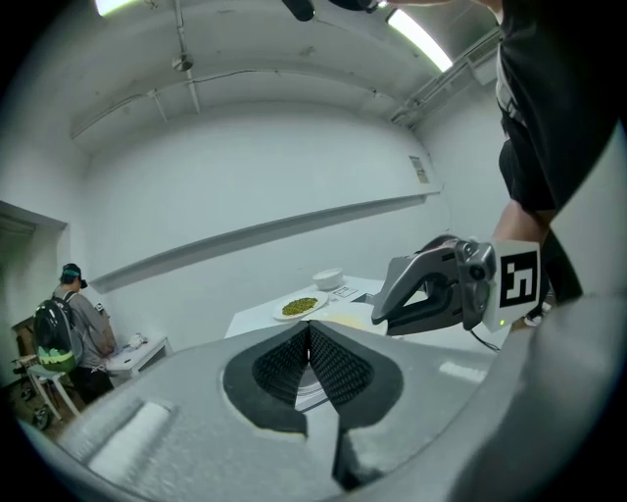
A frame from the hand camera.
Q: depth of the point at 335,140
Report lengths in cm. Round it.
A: approximately 166 centimeters
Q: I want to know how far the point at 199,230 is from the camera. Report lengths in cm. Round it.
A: approximately 111 centimeters
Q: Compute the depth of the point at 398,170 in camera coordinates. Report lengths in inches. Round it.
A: approximately 80 inches
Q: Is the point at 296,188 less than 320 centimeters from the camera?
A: yes
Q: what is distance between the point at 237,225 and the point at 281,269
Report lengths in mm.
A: approximately 584 millimeters
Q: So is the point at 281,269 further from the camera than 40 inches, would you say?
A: yes
